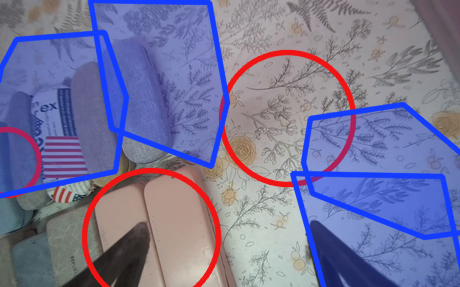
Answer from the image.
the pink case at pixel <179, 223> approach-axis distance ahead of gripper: 6.5 cm.
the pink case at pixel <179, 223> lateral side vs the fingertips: Left.
